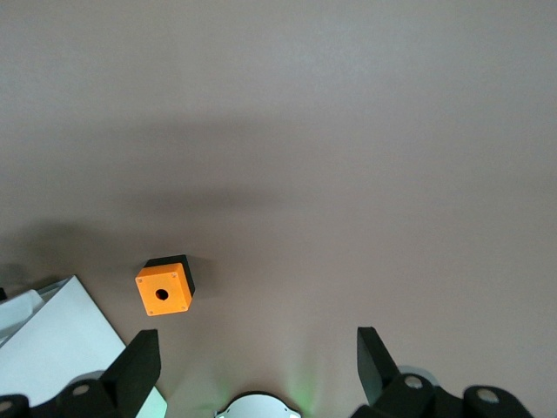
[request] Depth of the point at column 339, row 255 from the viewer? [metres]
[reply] ~0.615 metres
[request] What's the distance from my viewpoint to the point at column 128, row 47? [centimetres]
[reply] ~49.1 centimetres
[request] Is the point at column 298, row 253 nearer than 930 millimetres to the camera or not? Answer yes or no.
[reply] Yes
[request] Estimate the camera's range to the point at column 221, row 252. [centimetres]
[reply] ~61.0 centimetres
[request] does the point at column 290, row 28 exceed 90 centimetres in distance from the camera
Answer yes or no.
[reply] No
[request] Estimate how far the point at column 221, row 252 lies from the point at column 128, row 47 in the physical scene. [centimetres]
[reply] ~35.8 centimetres
